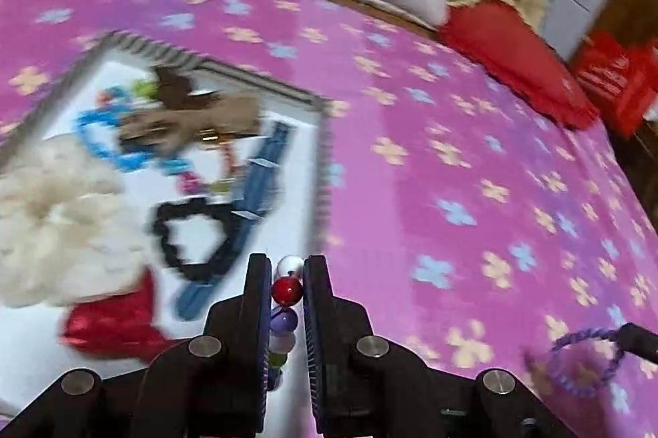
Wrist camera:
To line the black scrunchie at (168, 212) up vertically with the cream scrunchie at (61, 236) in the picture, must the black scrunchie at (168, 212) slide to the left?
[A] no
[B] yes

B

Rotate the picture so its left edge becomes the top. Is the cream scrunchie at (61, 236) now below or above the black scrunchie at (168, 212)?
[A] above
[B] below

A

